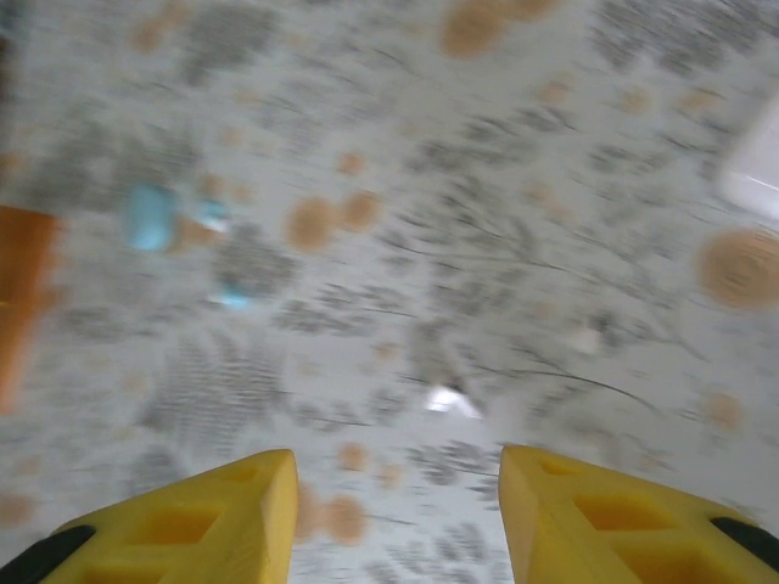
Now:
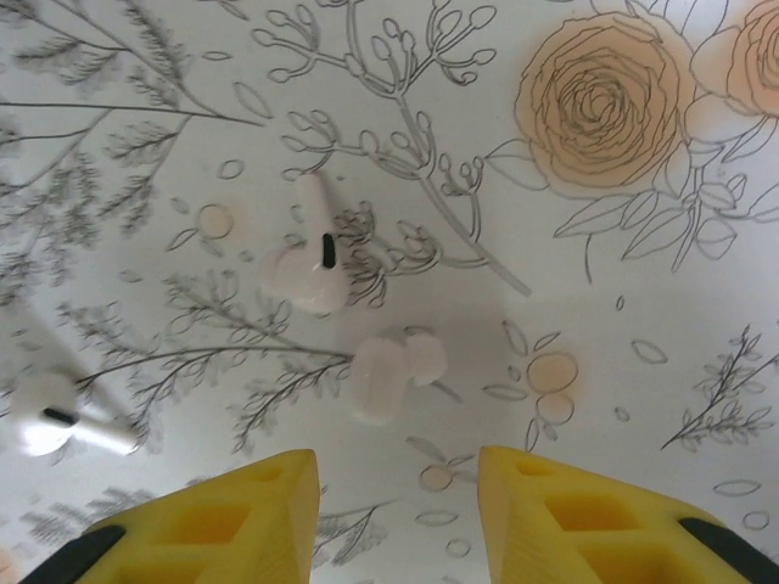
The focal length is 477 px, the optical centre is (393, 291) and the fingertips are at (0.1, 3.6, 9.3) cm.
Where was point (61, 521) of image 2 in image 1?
[425, 453]
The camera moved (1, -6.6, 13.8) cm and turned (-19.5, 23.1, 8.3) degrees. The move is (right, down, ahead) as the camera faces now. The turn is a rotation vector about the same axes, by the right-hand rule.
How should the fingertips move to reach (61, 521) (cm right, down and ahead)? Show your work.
In image 1: (425, 453)
Lens distortion: small
Corrected for the turn = (425, 453) rotated by (19.5, -23.1, -8.3) degrees = (240, 295)
Shift in y = 295 - 521 = -226 px
Pixels from centre = 295 - 291 = 4 px
Depth = (focal length × move down - pixels from centre × move ahead) / shift = (477 × (-6.6) - 4 × 13.8) / (-226) = (-3148.2 - 55.2) / (-226) = -3203.4 / (-226) = 14.2 cm
Right of the camera = (x - centre x) × depth / focal length = (61 - 393) × 14.2 / 477 = -9.9 cm
Down from the camera = (y - centre y) × depth / focal length = (521 - 291) × 14.2 / 477 = 6.8 cm
Offset = (right, down, depth) - fingertips = (-9.9, 6.8, 14.2) - (0.1, 3.6, 9.3) = (-10.0, 3.2, 4.9) cm
Between the fingers? no
